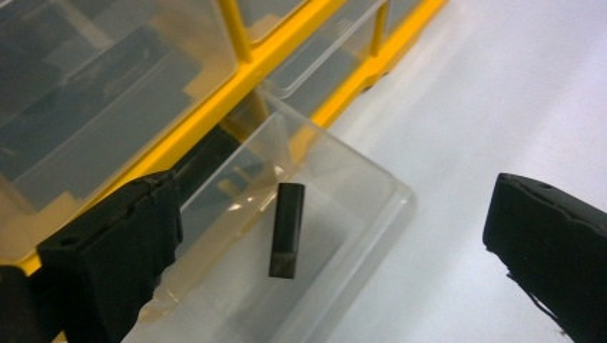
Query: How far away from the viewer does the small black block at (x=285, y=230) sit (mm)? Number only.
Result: 194
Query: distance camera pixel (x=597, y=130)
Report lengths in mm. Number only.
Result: 244
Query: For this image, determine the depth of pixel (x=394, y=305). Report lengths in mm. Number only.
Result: 200
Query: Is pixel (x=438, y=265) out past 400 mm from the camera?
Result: no
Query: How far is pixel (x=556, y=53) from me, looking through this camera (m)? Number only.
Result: 0.277
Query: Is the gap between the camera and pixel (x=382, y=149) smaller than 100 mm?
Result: no
